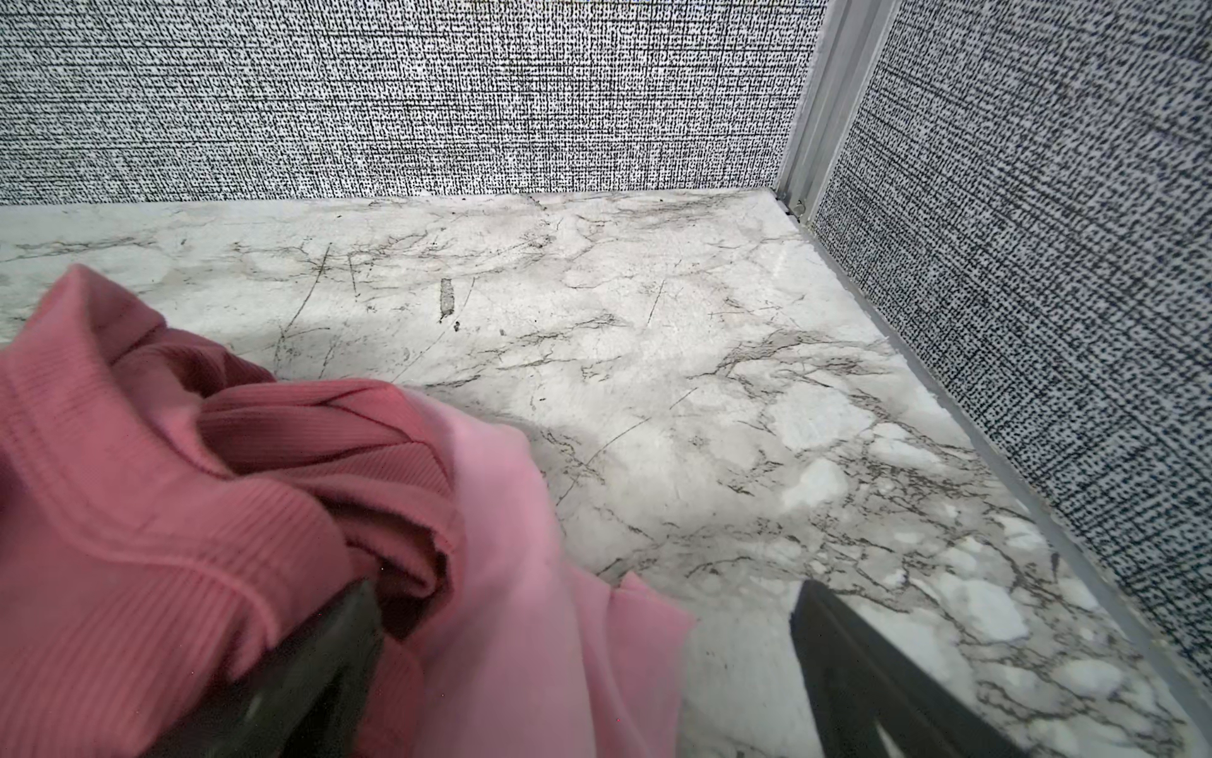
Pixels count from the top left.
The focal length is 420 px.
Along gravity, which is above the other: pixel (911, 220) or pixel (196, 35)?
Pixel (196, 35).
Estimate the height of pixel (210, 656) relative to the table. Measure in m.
0.105 m.
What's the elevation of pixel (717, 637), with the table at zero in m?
0.000 m.
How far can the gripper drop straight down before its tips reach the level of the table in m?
0.080 m.
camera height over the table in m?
0.182 m.
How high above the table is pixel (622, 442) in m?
0.000 m.
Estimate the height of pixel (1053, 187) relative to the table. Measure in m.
0.080 m.
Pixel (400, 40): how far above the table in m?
0.102 m.
